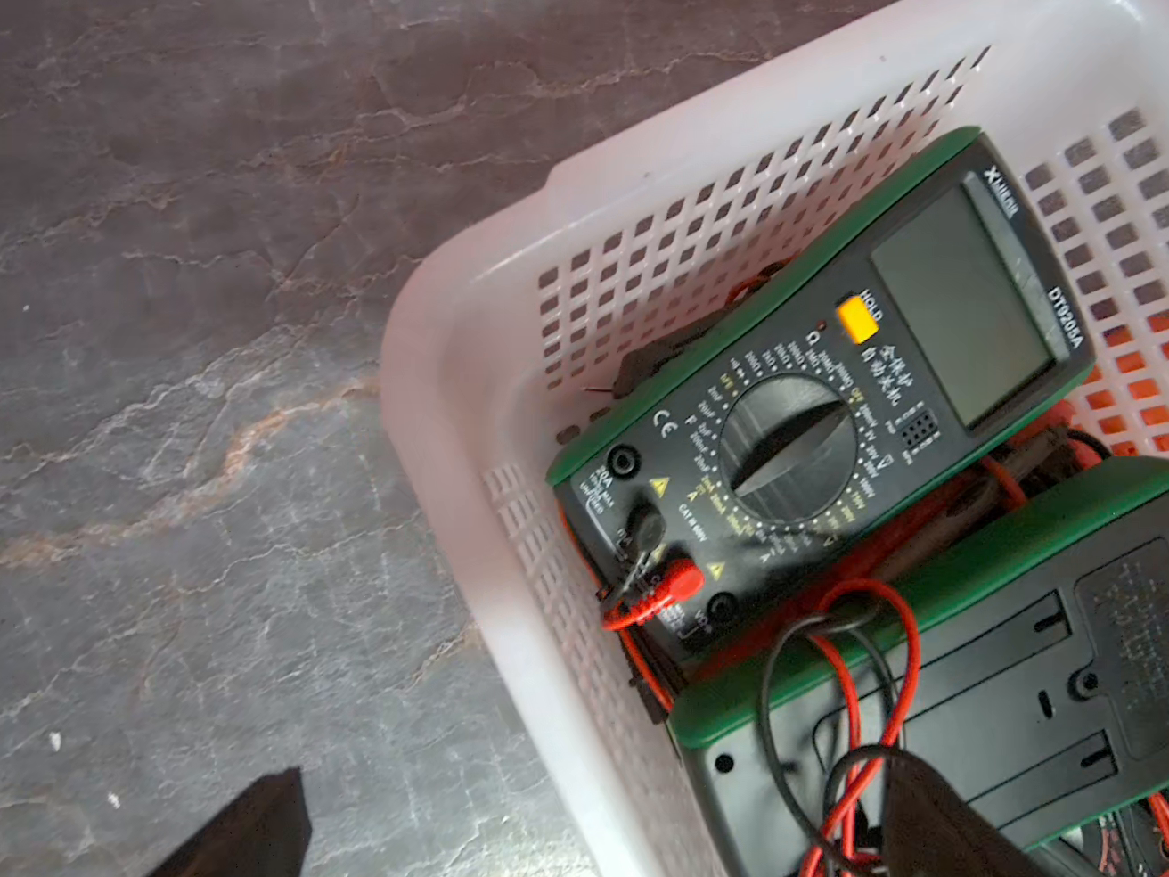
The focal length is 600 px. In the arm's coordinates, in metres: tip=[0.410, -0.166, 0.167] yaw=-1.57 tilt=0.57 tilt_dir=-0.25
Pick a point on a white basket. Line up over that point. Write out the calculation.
White basket: pixel (1051, 49)
Where the gripper would land: (559, 706)
Error right in the picture ≈ 0.160 m
Error up in the picture ≈ 0.180 m
Picture right, in the arm's axes = (cos(yaw), sin(yaw)) = (cos(-1.57), sin(-1.57)) = (0.001, -1.000)
Picture up, in the arm's axes = (-sin(yaw), cos(yaw)) = (1.000, 0.001)
Move = error right * picture right + error up * picture up = 0.160 * (0.001, -1.000) + 0.180 * (1.000, 0.001) = (0.180, -0.160) m
Goal = tip + move = (0.410, -0.166) + (0.180, -0.160) = (0.590, -0.326) m
Distance to move = sqrt(0.180^2 + (-0.160)^2) = 0.241 m
Lined up before the move (within 0.02 m)? 0.241 >= 0.02, so no
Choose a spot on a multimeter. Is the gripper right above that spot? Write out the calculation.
Multimeter: pixel (909, 342)
Where the gripper would land: (559, 706)
Error right in the picture ≈ 0.109 m
Error up in the picture ≈ 0.091 m
Picture right, in the arm's axes = (cos(yaw), sin(yaw)) = (cos(-1.57), sin(-1.57)) = (0.001, -1.000)
Picture up, in the arm's axes = (-sin(yaw), cos(yaw)) = (1.000, 0.001)
Move = error right * picture right + error up * picture up = 0.109 * (0.001, -1.000) + 0.091 * (1.000, 0.001) = (0.091, -0.109) m
Goal = tip + move = (0.410, -0.166) + (0.091, -0.109) = (0.501, -0.275) m
Distance to move = sqrt(0.091^2 + (-0.109)^2) = 0.142 m
Lined up (within 0.02 m)? 0.142 >= 0.02, so no
